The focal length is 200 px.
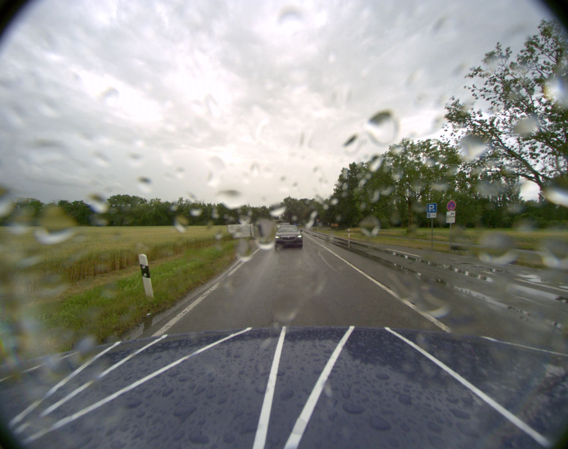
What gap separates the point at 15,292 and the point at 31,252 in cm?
398

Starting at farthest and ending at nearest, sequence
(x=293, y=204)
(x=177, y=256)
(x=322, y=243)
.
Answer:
1. (x=293, y=204)
2. (x=322, y=243)
3. (x=177, y=256)

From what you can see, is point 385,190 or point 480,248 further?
point 385,190

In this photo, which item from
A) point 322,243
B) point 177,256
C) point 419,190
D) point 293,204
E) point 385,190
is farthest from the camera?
point 293,204

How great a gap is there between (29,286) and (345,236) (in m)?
26.2

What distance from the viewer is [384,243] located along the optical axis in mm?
17234

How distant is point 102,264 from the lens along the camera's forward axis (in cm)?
806

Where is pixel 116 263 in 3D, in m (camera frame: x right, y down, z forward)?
(-7.09, 1.55, 8.38)

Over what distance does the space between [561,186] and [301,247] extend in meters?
17.5

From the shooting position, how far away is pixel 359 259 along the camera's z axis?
8.96 meters

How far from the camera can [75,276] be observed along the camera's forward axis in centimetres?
685

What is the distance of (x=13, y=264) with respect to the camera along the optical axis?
560cm

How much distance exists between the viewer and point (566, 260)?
29.7ft

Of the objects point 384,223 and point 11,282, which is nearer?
point 11,282

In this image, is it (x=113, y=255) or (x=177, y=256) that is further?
(x=177, y=256)

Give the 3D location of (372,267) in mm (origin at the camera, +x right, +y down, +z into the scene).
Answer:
(3224, 1494, 7351)

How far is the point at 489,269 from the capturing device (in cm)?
742

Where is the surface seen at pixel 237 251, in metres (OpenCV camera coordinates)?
(-2.98, 1.56, 12.48)

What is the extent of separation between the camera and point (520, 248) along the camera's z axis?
1333 centimetres

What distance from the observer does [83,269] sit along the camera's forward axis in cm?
707

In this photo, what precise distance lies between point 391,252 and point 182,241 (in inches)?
528

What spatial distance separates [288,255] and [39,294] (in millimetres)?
8598

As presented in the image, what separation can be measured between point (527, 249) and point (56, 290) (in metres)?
23.7
